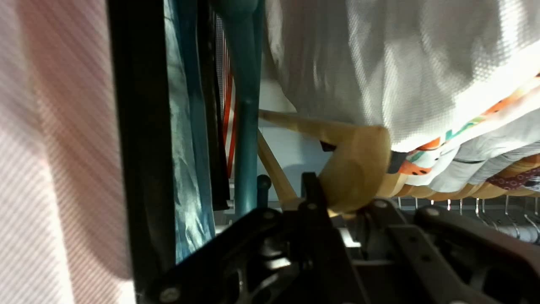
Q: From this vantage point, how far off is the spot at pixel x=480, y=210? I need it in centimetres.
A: Relative to the camera, the spot at pixel x=480, y=210 sits at a depth of 40.5 cm.
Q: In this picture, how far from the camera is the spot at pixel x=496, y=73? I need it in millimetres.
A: The camera is separated from the spot at pixel x=496, y=73 by 177 mm.
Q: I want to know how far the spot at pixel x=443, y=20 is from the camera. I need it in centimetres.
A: Measured from the camera, the spot at pixel x=443, y=20 is 20.0 cm away.
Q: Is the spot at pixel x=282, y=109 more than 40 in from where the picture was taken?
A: nope
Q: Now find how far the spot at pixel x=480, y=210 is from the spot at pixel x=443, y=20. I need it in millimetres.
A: The direct distance between the spot at pixel x=443, y=20 and the spot at pixel x=480, y=210 works out to 307 mm.
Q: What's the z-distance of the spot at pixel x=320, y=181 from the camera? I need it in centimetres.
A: From the viewpoint of this photo, the spot at pixel x=320, y=181 is 15.0 cm away.
